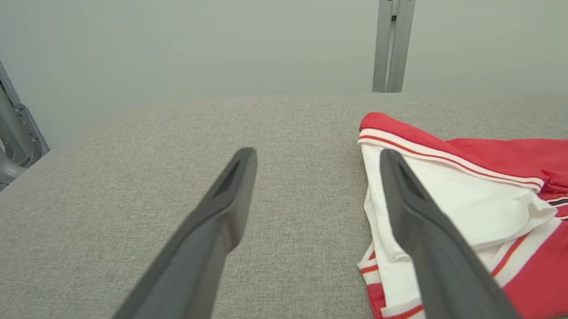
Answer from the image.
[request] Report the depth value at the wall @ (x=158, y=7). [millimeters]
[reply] ~716 millimeters
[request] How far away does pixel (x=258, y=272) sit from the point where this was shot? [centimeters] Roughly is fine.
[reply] ~23 centimeters
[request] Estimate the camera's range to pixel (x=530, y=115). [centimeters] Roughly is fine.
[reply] ~38 centimeters
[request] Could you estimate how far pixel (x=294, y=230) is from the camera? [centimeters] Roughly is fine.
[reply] ~26 centimeters
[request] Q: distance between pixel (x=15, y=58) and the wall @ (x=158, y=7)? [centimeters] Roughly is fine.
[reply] ~44 centimeters
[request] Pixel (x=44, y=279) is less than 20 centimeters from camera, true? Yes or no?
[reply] No
